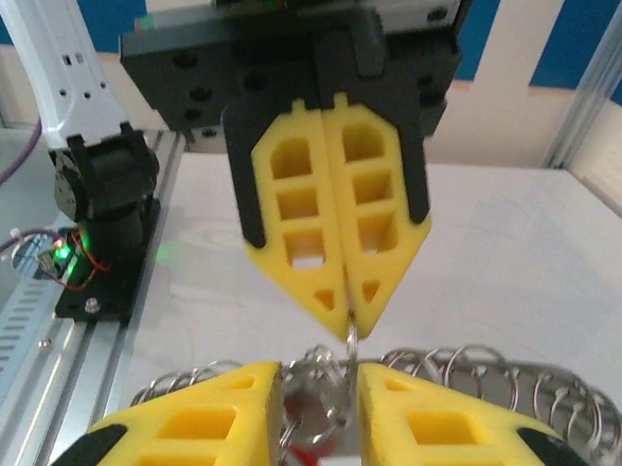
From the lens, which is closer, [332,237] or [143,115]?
[332,237]

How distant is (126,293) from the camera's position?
421mm

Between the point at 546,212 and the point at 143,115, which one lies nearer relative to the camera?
the point at 546,212

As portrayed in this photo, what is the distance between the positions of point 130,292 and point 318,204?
1.215 ft

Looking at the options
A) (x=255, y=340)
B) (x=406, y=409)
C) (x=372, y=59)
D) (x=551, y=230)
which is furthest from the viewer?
(x=551, y=230)

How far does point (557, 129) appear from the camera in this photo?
80.4 cm

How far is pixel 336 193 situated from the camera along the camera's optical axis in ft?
0.357

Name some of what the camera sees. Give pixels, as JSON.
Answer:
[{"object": "keyring", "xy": [351, 350]}]

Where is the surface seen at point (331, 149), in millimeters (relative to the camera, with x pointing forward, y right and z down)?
(108, 5, -22)

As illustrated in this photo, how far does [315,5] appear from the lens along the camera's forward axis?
0.112 metres

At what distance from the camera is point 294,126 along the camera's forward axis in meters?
0.107

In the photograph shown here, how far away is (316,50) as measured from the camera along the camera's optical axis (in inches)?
4.17

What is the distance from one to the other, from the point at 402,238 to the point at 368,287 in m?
0.016

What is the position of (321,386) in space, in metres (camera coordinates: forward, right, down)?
(0.104, 0.003, 0.038)

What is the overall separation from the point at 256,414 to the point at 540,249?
23.77 inches

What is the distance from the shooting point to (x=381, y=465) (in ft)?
0.205

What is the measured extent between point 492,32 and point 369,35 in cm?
69.1

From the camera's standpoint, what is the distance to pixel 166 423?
0.066 metres
